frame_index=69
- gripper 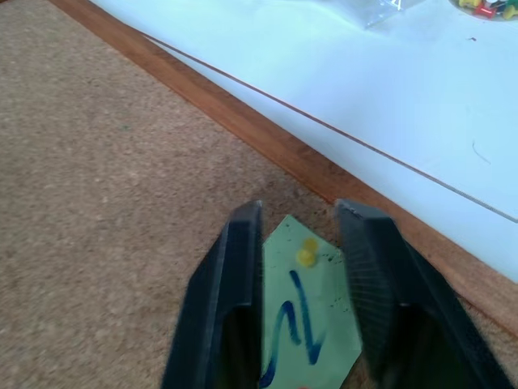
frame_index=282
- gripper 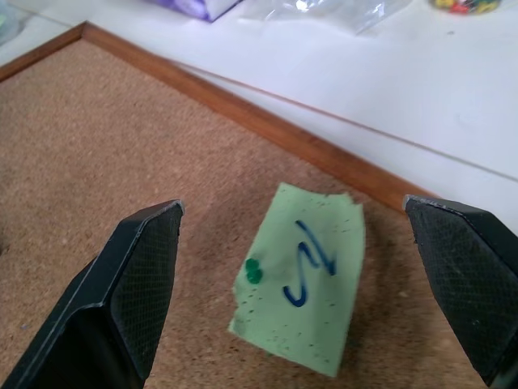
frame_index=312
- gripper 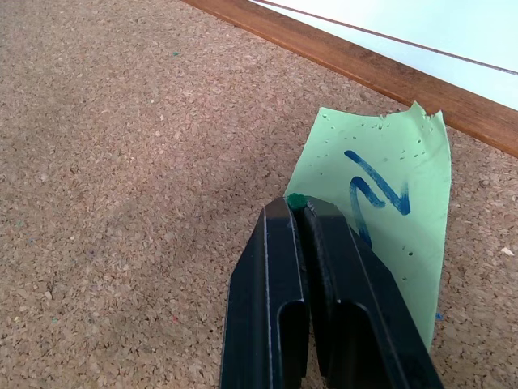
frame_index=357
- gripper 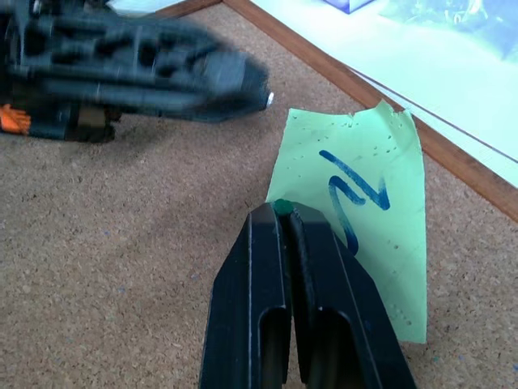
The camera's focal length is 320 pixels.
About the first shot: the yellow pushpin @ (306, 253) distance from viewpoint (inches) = 5
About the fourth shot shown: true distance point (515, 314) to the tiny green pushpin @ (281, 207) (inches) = 5
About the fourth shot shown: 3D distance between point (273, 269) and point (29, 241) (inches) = 6
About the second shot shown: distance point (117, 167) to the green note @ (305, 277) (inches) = 5
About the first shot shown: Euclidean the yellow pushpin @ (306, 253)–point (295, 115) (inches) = 3
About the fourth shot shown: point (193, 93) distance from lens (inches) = 5
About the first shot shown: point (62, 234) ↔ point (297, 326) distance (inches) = 4
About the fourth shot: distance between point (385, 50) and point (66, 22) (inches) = 9
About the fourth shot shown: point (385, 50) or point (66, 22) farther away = point (385, 50)
